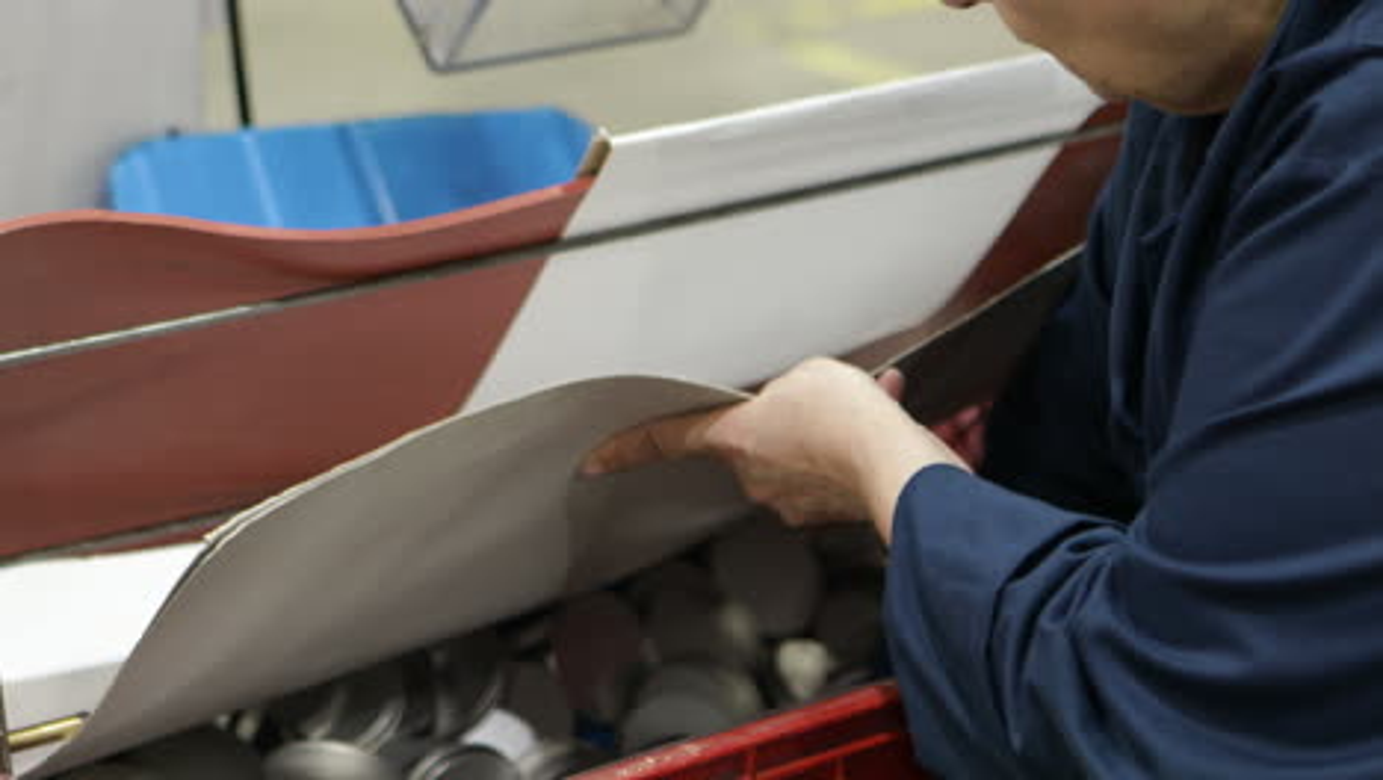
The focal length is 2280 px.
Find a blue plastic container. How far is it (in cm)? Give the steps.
Location: (353, 169)
Endpoints: (110, 187), (583, 152)
Apparent size = √((583 - 110)² + (187 - 152)²) = 474 px
True size ≈ 36.0 cm
Depth = focal length · true size / apparent size = 2280 · 36.0 / 474 = 173.2 cm
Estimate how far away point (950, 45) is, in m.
1.900
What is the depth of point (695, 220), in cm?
146.2
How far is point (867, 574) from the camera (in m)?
1.675
